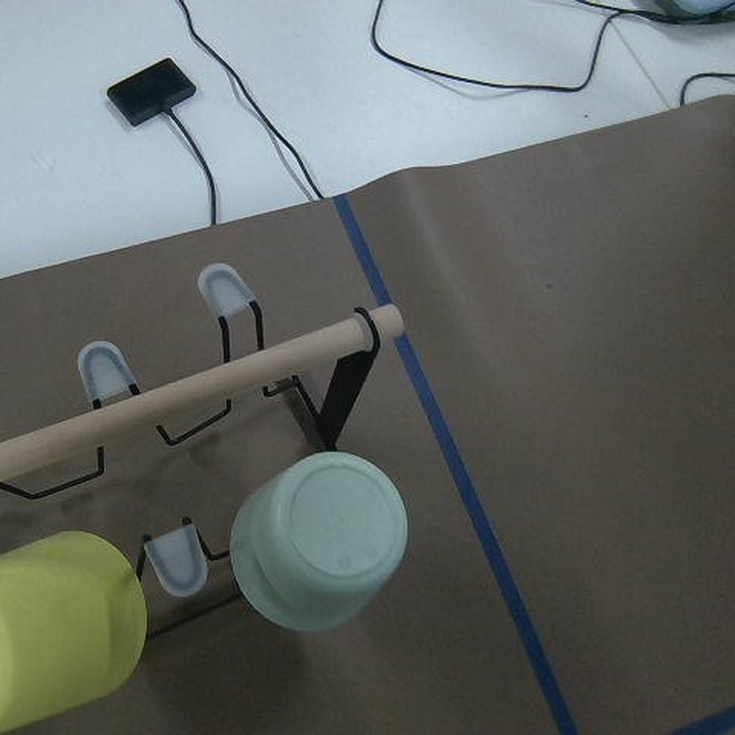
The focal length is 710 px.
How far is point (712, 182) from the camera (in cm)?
53.1
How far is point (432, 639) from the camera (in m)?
0.403
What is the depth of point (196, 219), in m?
0.634
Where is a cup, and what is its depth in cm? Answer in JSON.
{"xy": [319, 536], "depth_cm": 26.6}
